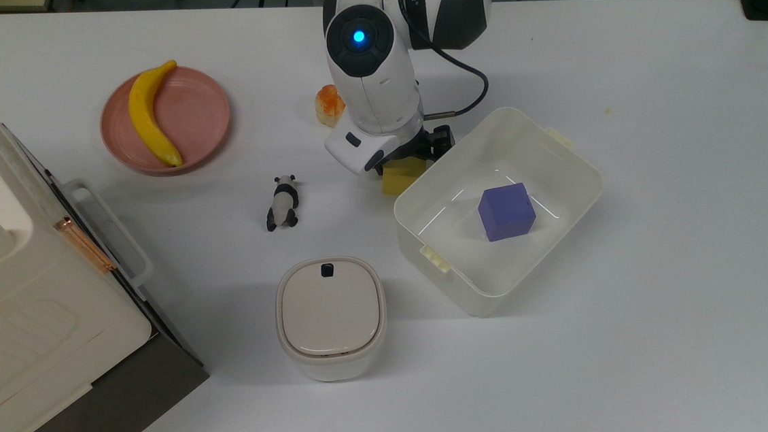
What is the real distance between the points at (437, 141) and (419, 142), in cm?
4.8
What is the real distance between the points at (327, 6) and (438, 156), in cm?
28.4
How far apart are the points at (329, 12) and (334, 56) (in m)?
0.093
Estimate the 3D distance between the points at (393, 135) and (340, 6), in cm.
15.7
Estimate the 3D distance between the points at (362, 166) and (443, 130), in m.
0.156
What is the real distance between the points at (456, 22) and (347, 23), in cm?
12.3
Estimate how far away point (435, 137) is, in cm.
82.9
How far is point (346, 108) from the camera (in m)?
0.739
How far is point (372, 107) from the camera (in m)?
0.651
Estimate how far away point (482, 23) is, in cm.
66.6
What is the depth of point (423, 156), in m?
0.856
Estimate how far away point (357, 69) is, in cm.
60.2
